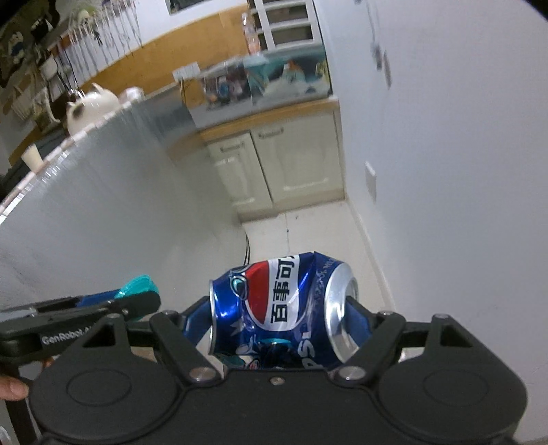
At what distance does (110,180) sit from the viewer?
404 mm

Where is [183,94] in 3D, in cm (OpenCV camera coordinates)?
(-57.5, -85.5, 127.2)

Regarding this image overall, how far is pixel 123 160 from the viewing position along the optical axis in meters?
0.447

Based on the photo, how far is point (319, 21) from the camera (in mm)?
665

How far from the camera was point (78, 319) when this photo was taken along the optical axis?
10.0 cm

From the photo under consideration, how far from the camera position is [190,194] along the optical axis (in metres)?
0.723

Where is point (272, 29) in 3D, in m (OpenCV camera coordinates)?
(-0.029, -0.758, 0.702)

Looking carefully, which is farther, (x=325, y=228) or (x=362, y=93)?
(x=325, y=228)

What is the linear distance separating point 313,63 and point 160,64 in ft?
3.249

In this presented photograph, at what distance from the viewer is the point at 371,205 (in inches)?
31.42

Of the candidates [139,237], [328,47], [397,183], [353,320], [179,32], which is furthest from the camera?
[179,32]

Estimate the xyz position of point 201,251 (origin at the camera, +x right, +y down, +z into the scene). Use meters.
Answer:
(-0.228, 0.038, 0.716)

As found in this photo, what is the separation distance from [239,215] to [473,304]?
108.0 centimetres

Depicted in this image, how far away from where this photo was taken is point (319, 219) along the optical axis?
1.157m

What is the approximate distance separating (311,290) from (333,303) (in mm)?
12

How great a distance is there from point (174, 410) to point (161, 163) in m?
0.664

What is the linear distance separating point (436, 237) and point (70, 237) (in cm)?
59.7

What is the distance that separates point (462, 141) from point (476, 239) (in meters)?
0.126

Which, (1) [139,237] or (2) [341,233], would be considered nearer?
(1) [139,237]

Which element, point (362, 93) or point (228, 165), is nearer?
point (362, 93)

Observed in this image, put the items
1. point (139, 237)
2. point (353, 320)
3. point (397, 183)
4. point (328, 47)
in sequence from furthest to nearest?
point (328, 47), point (397, 183), point (139, 237), point (353, 320)

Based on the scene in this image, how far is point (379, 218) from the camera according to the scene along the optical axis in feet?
2.393

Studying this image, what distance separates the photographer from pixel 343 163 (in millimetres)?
1062
